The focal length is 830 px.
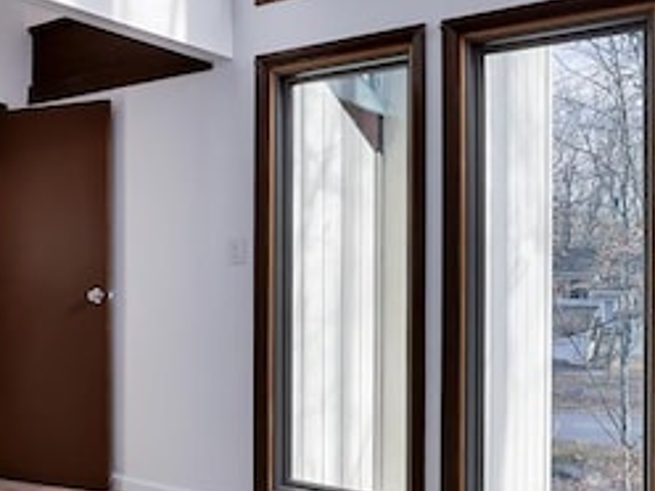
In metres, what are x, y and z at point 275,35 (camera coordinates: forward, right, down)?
(3.58, -0.23, -0.90)

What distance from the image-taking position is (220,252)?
12.2 ft

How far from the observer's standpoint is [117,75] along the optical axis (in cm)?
408

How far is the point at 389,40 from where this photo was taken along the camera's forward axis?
3274mm

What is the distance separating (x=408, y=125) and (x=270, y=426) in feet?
4.61

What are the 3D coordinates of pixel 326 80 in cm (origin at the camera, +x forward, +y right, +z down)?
(360, -2, -71)

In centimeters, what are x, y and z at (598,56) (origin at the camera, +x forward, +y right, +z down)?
(295, 93, -65)

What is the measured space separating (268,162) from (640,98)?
1501 mm

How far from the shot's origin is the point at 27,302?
4300 mm

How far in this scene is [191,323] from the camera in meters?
3.81

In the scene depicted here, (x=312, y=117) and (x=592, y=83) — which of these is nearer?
(x=592, y=83)

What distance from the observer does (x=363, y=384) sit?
3574 mm

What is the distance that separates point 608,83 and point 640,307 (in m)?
0.78

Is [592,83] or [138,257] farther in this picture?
[138,257]

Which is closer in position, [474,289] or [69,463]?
[474,289]

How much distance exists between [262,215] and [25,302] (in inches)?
62.1

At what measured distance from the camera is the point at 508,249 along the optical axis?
10.4ft

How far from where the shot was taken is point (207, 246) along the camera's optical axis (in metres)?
3.78

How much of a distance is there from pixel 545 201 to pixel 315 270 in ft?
3.50

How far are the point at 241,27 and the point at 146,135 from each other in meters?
0.73

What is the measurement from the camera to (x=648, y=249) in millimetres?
2795
